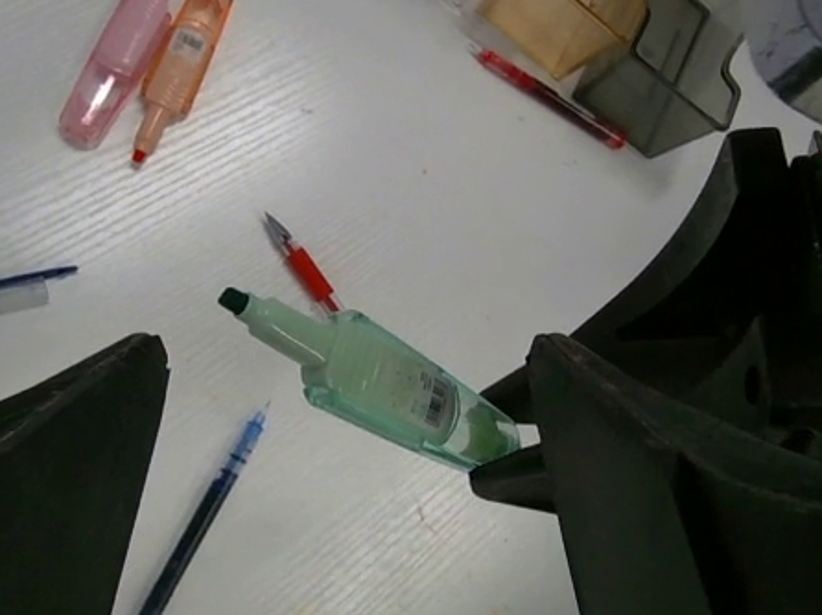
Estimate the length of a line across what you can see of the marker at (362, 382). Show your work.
True span ≈ 2.7 cm
Opposite edges: (339, 417), (393, 336)
Span in pixels = √((393 − 339)² + (417 − 336)²) = 97 px
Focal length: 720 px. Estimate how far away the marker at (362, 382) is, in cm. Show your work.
Distance from the camera = focal length × true span ÷ span in pixels = 720 × 2.7 ÷ 97 = 20.0 cm
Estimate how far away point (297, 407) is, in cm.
36.3
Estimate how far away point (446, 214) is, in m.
0.419
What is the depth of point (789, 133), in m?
0.552
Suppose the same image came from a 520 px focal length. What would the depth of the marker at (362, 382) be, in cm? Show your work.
Distance from the camera = focal length × true span ÷ span in pixels = 520 × 2.7 ÷ 97 = 14.5 cm
